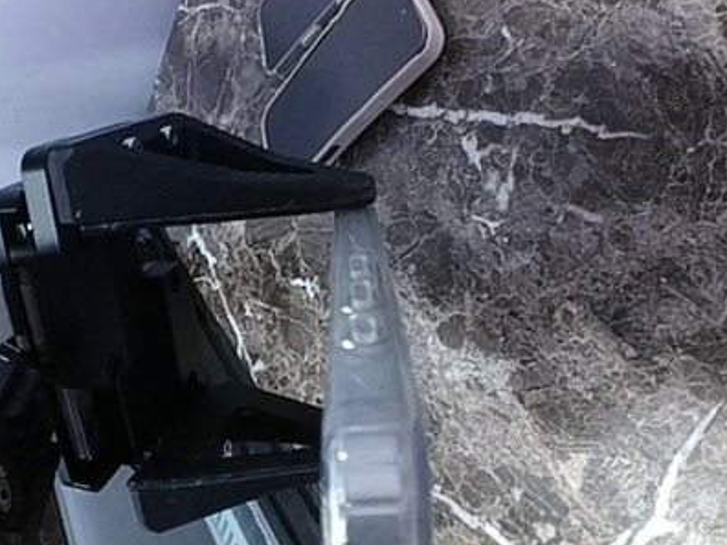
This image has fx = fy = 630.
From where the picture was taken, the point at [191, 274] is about 0.500 meters away.
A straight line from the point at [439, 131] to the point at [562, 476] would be 0.165 meters long.
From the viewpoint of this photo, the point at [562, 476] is 0.225 meters away.
